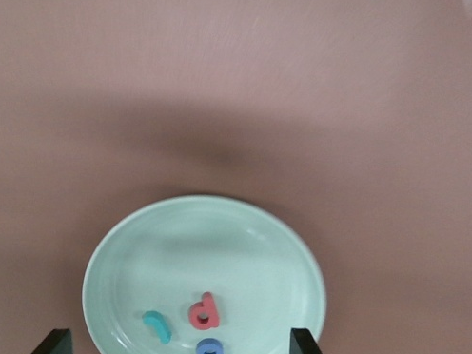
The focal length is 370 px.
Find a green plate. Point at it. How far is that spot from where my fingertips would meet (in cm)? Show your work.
Where the fingertips would meet: at (182, 336), depth: about 16.4 cm
Green plate: at (182, 247), depth: about 30.8 cm
Forward = object depth - fingertip depth = 30.8 - 16.4 = 14.4 cm
Right of the fingertips: about -0.9 cm
Down from the fingertips: about -2.0 cm
Distance = sqrt(forward^2 + right^2 + down^2) = sqrt(14.4^2 + (-0.9)^2 + (-2.0)^2) = 14.6 cm
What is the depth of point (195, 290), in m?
0.320
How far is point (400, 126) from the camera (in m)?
0.276
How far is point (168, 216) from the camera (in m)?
0.296
